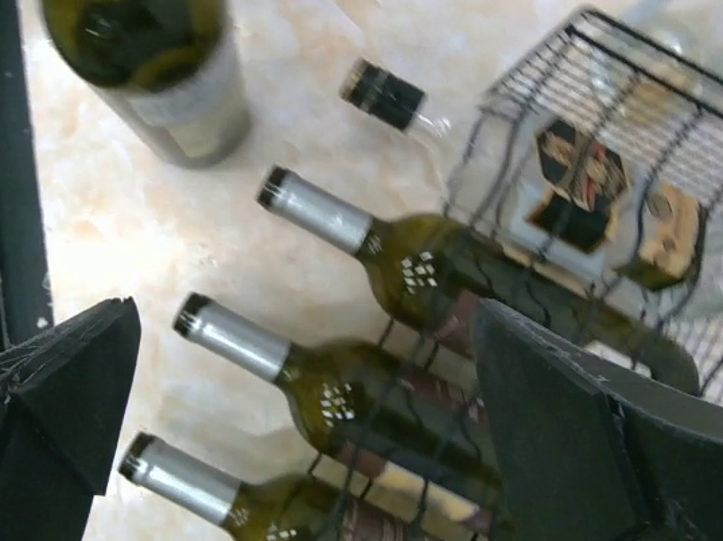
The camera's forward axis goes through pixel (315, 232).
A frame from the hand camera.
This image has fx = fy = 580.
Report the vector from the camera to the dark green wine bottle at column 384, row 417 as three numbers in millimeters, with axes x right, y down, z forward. (39, 106, 333)
